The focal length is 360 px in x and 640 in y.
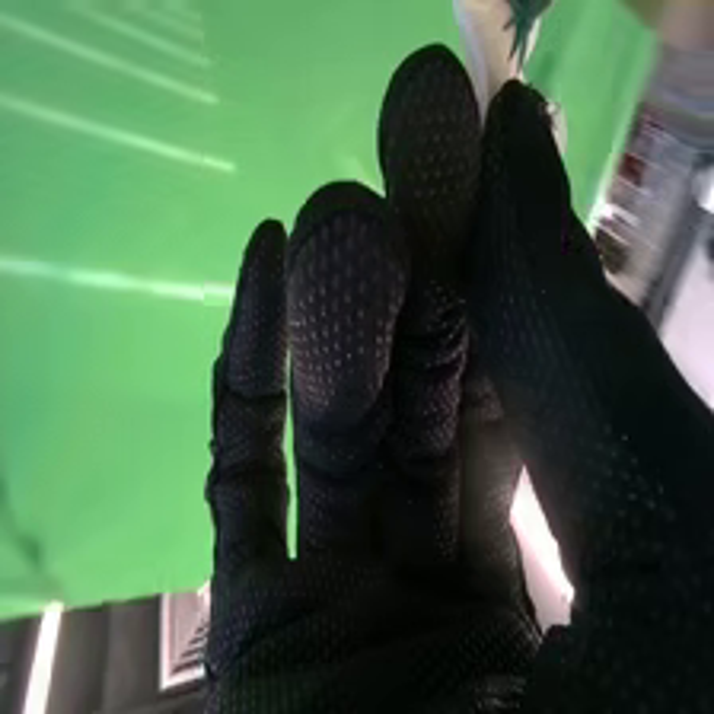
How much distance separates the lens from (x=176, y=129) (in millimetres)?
366

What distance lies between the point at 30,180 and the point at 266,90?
0.221 metres

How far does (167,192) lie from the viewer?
0.387 m

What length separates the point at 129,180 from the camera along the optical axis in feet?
1.197

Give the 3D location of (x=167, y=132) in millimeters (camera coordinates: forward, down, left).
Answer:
(363, -127, 196)

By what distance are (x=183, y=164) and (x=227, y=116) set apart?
0.056 meters

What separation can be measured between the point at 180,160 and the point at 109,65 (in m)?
0.075

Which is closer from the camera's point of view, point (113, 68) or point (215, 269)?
point (113, 68)

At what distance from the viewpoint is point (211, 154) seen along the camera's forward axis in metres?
0.392

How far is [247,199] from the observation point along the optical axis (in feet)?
1.408

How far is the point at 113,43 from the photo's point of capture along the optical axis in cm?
31.6

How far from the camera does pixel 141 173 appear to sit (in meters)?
0.368

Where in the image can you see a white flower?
[489, 33]

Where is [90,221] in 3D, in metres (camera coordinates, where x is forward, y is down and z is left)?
(0.363, -0.076, 0.275)

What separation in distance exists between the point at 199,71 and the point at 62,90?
0.113 metres

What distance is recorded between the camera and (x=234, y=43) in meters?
0.359
